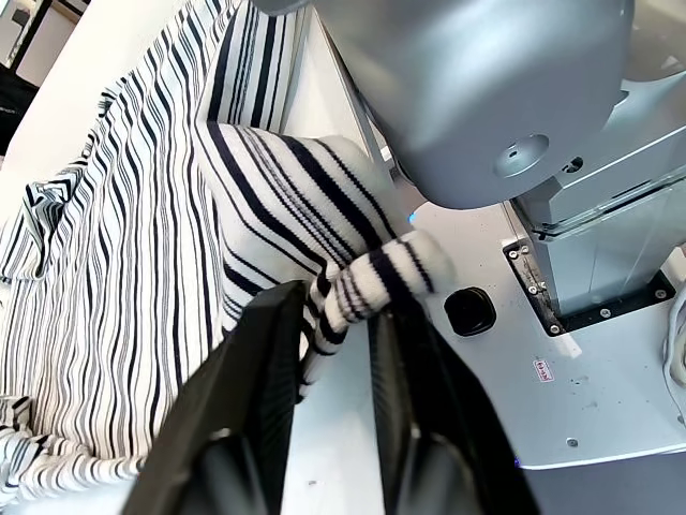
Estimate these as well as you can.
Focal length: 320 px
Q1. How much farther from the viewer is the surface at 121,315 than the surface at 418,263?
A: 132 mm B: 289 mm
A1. A

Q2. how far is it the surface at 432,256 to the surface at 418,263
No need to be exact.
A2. 5 mm

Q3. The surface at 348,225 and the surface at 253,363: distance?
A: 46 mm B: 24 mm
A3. A

